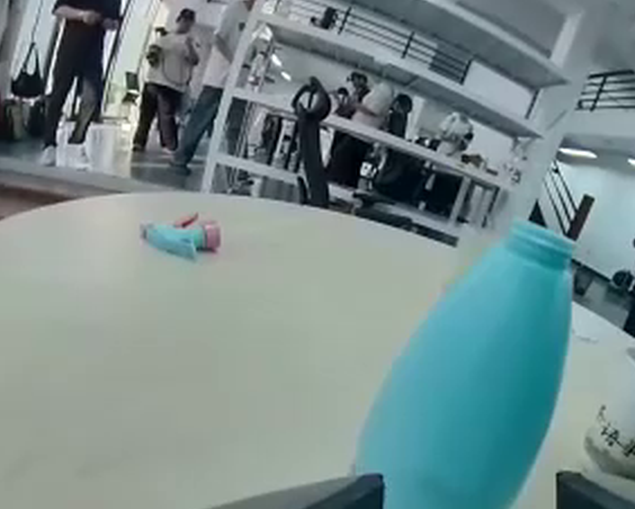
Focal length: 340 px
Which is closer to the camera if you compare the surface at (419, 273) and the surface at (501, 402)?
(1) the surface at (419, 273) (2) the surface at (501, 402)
2
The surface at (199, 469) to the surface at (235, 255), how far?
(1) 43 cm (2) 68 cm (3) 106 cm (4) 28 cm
4
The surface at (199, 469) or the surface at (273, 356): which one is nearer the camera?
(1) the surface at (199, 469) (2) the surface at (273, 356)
1
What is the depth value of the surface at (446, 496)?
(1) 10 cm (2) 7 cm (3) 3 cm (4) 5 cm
1
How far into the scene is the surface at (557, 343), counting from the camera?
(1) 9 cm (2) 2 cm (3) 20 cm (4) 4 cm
1
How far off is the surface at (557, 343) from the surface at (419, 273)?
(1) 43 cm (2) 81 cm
1
